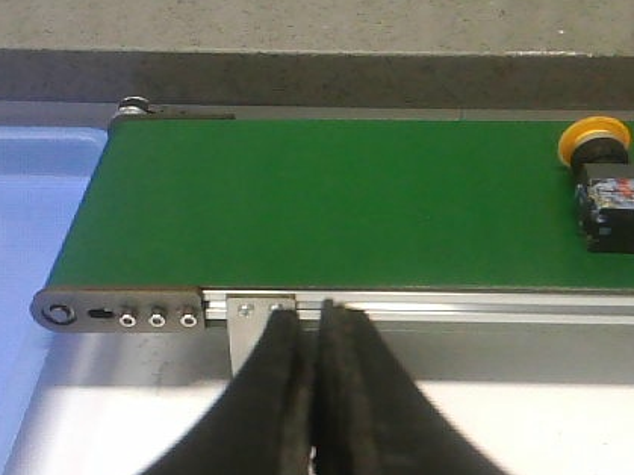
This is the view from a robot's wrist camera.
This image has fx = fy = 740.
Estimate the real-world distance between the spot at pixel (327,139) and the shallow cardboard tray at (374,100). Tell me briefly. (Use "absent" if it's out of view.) absent
Locate the belt with one point. (Use "absent" if it's out of view.) (336,204)
